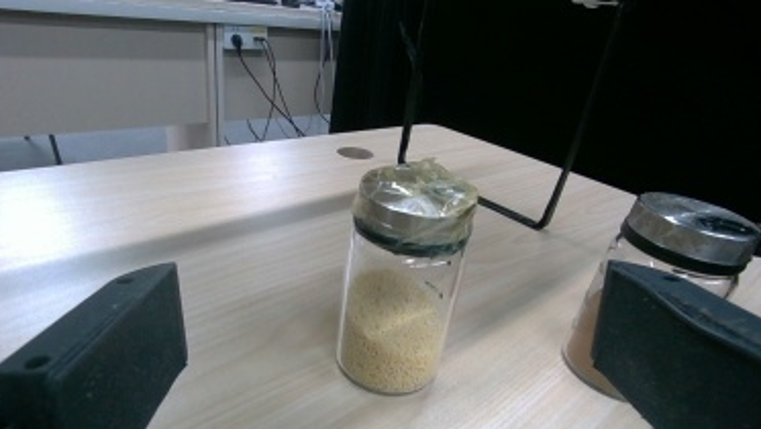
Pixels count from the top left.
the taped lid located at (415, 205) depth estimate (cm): 18.9
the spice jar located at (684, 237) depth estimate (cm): 20.6
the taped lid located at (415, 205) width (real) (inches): 2.1
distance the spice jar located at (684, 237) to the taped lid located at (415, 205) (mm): 130
